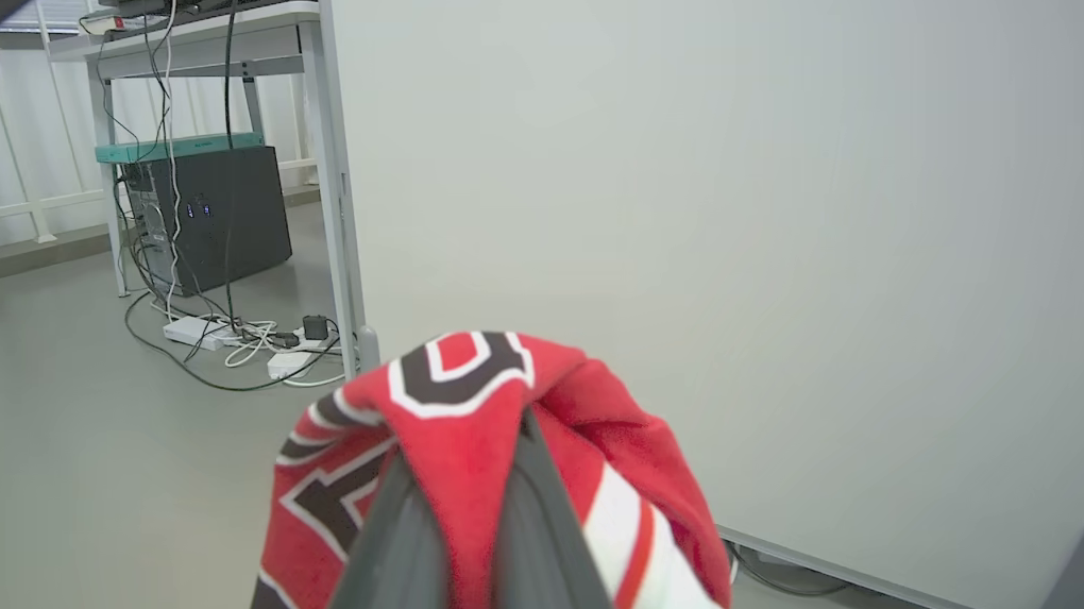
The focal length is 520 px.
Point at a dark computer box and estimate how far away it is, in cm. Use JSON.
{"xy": [232, 210], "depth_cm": 193.0}
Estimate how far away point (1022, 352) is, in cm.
46.2
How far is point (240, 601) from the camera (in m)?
0.70
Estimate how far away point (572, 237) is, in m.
0.66
